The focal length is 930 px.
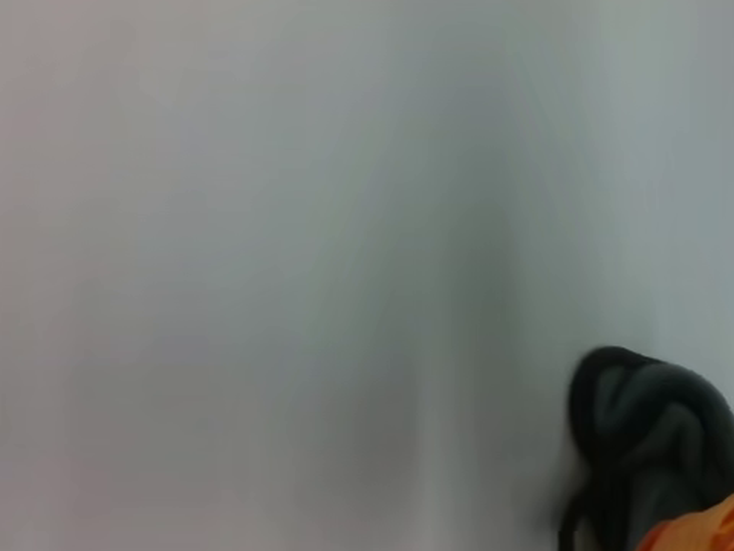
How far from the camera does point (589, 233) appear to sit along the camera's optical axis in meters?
0.411

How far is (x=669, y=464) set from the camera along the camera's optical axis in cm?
38.5

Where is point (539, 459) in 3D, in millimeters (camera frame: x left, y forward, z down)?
(-69, 372, 74)

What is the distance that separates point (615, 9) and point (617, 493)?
0.733 feet

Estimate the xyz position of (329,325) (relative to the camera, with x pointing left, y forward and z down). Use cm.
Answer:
(1.2, 30.3, 1.6)

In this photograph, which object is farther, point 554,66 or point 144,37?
point 554,66

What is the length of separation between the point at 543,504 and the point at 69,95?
0.236 meters

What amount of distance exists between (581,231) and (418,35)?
0.118 metres

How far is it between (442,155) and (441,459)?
112 millimetres

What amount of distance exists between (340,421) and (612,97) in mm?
222

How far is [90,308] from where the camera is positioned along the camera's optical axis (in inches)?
9.82

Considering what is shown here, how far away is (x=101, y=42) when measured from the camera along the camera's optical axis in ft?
0.855

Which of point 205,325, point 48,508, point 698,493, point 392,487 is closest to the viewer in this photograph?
point 48,508

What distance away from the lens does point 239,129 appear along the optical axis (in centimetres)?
28.8

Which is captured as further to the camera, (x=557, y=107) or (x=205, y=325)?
(x=557, y=107)

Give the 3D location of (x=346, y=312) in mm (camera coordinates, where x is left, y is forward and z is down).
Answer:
(7, 309, 12)

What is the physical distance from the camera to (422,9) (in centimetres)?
35.1

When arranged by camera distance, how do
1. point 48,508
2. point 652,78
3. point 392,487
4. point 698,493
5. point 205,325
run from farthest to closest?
point 652,78, point 698,493, point 392,487, point 205,325, point 48,508

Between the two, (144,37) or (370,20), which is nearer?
(144,37)

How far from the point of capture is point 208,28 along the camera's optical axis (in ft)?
0.935

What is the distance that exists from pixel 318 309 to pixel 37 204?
0.094 metres

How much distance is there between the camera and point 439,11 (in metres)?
0.357

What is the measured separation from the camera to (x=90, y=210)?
253mm
